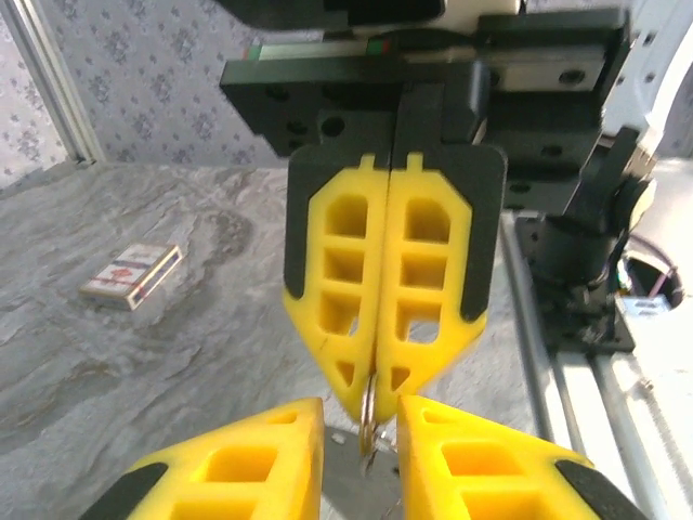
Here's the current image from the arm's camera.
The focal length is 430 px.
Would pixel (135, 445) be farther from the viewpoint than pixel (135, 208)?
no
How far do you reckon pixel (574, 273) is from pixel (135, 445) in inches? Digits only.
15.0
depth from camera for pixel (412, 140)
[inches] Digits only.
3.9
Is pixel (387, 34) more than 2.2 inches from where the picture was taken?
yes
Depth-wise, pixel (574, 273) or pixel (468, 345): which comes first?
pixel (468, 345)
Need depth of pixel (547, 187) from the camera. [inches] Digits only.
5.2
